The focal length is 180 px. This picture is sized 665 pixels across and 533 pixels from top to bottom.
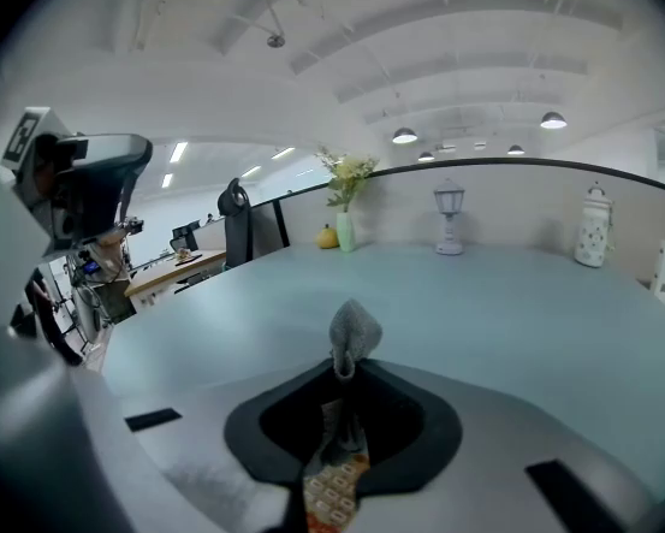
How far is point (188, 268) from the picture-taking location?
3.406 ft

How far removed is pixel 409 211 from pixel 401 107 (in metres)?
4.917

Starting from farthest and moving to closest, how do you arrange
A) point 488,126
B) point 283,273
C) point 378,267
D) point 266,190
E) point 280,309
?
1. point 266,190
2. point 488,126
3. point 283,273
4. point 378,267
5. point 280,309

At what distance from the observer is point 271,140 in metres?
2.617

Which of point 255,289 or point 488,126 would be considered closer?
point 255,289

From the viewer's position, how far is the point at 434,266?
14.28 inches

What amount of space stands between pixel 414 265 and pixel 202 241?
6.824 ft

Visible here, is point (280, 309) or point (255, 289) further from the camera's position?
point (255, 289)

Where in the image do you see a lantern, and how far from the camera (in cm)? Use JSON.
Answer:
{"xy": [450, 218], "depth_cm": 39.3}

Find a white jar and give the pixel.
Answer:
(591,242)

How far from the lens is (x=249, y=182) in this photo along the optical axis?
5.717 meters

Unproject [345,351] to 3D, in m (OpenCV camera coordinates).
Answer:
(0.007, 0.051, 0.101)

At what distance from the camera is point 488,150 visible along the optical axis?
11.441 feet

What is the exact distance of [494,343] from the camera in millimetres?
145

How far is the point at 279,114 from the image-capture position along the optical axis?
2575 mm

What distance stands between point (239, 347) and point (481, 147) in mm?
6472

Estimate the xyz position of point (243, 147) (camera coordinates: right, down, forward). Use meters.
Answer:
(-2.282, -2.955, 3.875)

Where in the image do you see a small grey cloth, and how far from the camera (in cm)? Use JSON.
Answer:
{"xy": [352, 336], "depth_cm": 10.3}

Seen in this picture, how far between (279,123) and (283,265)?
328.4 centimetres

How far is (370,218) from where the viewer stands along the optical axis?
638mm
